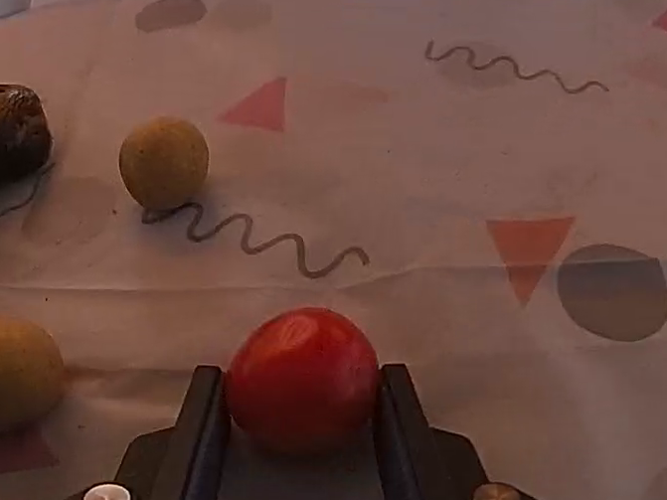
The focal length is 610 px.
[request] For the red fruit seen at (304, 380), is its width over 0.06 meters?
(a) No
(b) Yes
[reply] a
